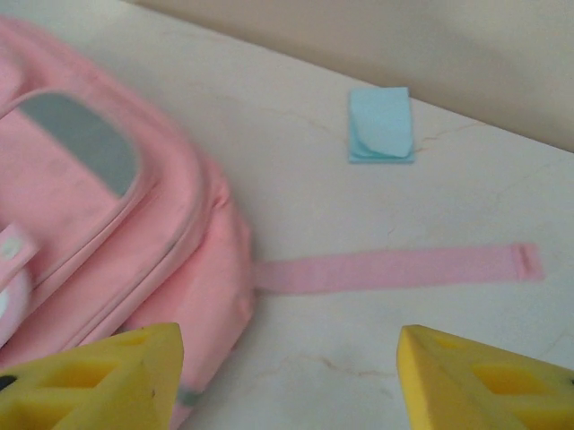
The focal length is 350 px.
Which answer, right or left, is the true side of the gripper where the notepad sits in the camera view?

right

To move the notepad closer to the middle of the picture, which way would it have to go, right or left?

left

